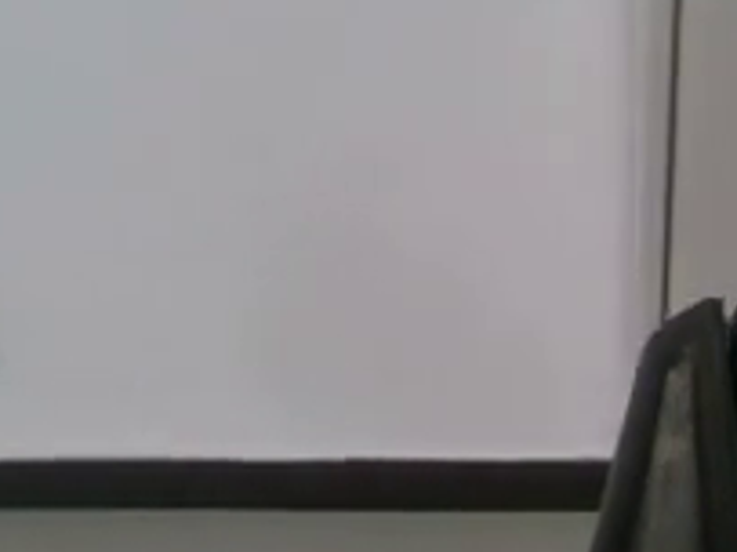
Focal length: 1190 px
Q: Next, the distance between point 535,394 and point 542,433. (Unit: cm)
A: Somewhere around 6.3 cm.
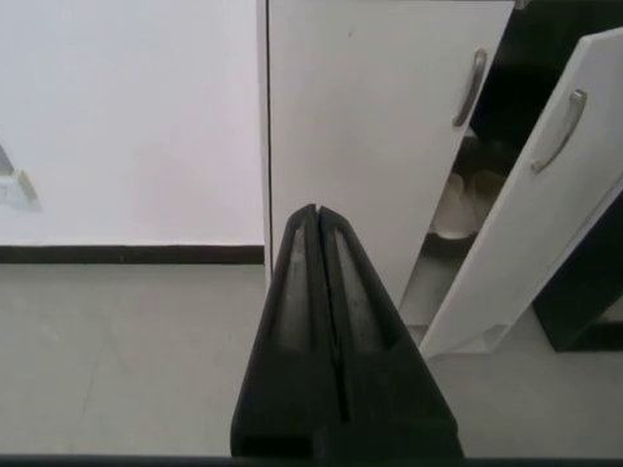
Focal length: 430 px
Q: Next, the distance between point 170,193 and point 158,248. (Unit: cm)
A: Somewhere around 21.7 cm.
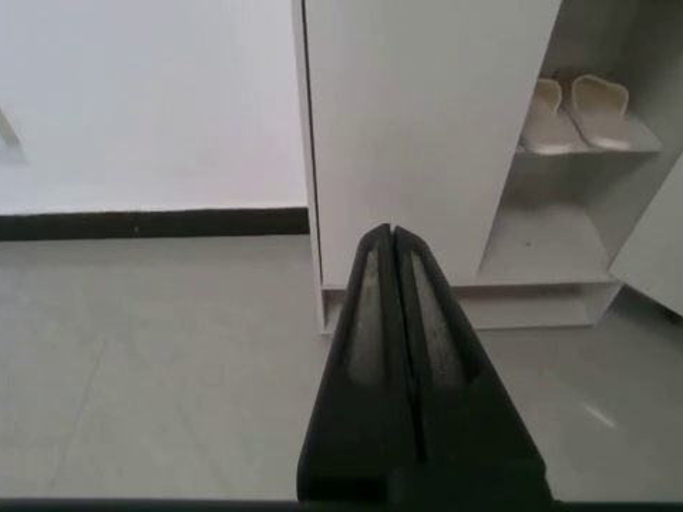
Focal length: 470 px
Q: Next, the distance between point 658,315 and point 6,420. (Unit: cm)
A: Somewhere around 133.8 cm.
